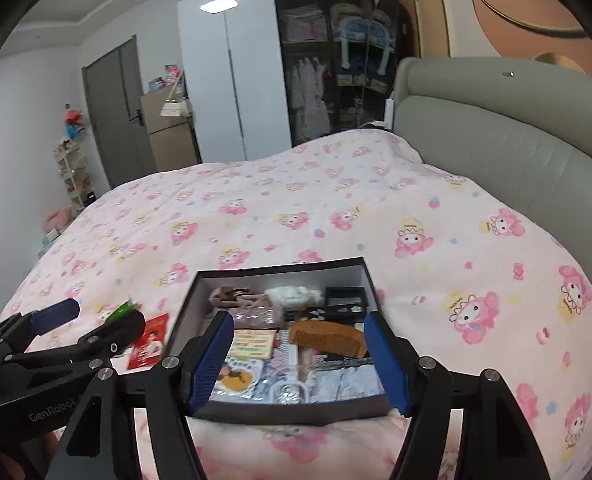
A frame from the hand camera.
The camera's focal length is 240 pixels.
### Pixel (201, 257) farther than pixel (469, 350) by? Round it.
Just about 0.35 m.

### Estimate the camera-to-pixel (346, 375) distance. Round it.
Roughly 0.27 m from the viewpoint.

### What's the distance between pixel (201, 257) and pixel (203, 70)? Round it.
~1.66 m

